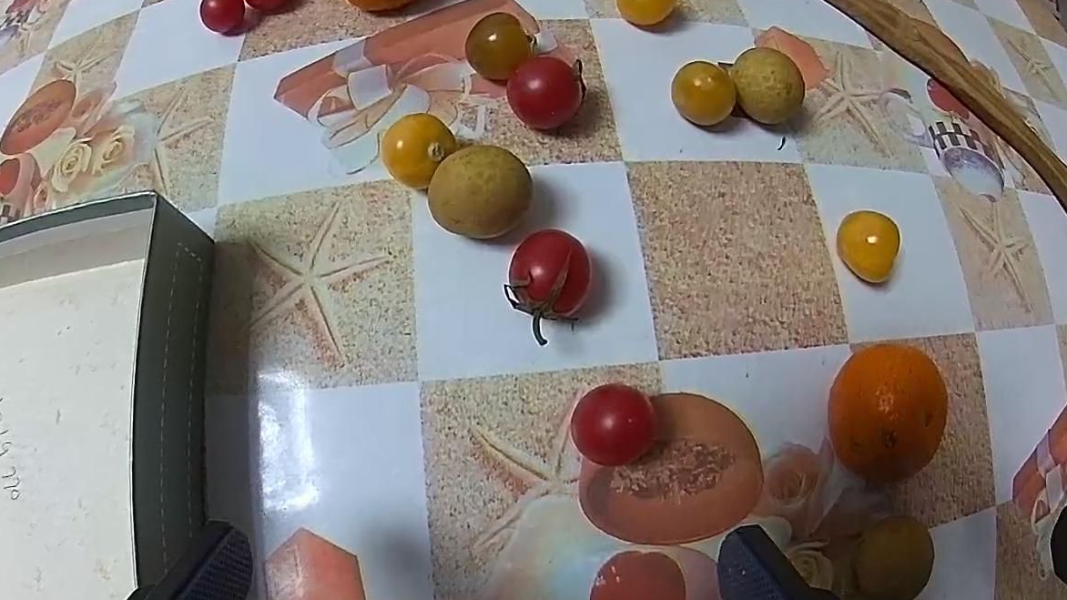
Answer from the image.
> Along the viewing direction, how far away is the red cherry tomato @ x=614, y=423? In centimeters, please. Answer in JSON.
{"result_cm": 13.0}
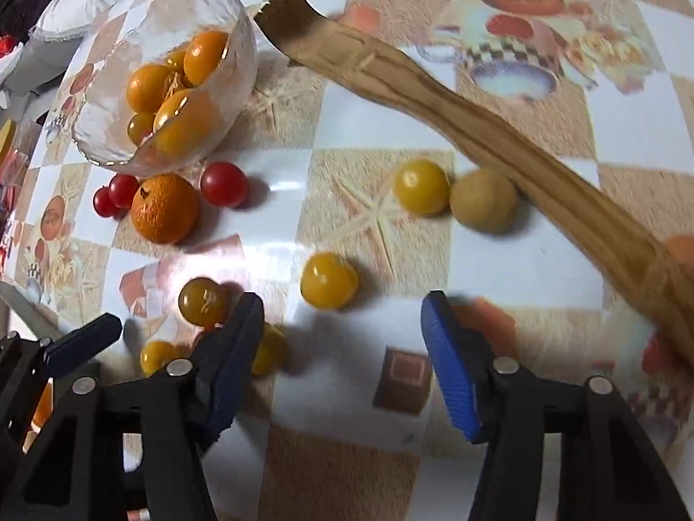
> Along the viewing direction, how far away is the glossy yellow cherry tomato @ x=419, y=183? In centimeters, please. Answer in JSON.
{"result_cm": 12.3}
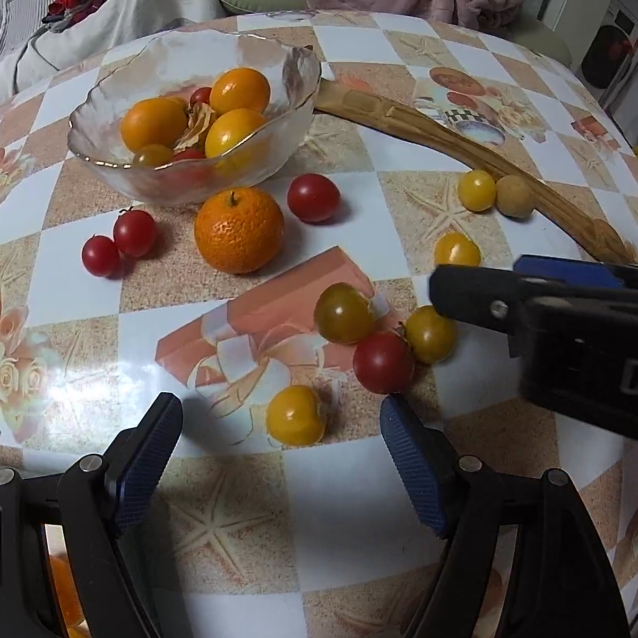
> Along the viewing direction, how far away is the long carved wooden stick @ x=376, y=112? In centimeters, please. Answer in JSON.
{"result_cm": 16.5}
